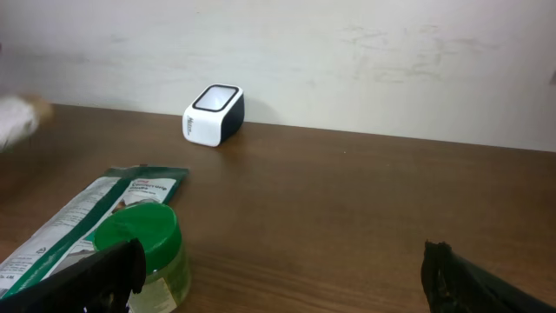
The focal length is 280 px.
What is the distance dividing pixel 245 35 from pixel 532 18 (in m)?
0.494

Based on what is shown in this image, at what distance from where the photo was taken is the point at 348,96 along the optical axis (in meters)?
0.582

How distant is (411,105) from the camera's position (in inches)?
22.09

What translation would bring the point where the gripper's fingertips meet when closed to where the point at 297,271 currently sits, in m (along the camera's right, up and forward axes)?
(0.023, -0.087, 0.201)

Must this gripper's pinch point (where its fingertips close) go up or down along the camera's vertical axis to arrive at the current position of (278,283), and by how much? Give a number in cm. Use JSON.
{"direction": "down", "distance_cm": 9.4}

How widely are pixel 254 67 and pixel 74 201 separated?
1.330 feet

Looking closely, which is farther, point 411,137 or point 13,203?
point 411,137

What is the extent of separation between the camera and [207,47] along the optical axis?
23.82 inches

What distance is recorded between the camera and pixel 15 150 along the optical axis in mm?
531

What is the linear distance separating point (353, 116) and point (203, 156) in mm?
319

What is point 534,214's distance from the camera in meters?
0.380

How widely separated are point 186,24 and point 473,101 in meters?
0.595

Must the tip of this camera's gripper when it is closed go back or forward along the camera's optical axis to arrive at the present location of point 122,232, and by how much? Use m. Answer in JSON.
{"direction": "forward", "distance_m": 0.134}

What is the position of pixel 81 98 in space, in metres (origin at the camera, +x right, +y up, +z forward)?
(-0.522, 0.153, 0.750)

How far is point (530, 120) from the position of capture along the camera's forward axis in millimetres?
522

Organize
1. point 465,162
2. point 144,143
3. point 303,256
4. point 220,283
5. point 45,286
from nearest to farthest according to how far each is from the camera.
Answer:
point 45,286, point 220,283, point 303,256, point 465,162, point 144,143

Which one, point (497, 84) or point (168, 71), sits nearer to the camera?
point (497, 84)

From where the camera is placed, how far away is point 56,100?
773 mm

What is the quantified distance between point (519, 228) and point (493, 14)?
1.140 ft

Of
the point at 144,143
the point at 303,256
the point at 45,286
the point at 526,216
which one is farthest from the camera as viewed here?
the point at 144,143

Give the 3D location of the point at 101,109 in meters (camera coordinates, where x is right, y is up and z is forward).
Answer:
(-0.456, 0.119, 0.732)

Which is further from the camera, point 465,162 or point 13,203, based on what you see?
point 465,162

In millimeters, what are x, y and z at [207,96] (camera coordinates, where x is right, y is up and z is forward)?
(-140, 121, 576)

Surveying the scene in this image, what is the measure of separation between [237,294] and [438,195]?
0.322 metres

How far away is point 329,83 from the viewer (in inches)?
22.81

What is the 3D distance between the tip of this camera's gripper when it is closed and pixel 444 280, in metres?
0.051

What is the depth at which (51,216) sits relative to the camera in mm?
371
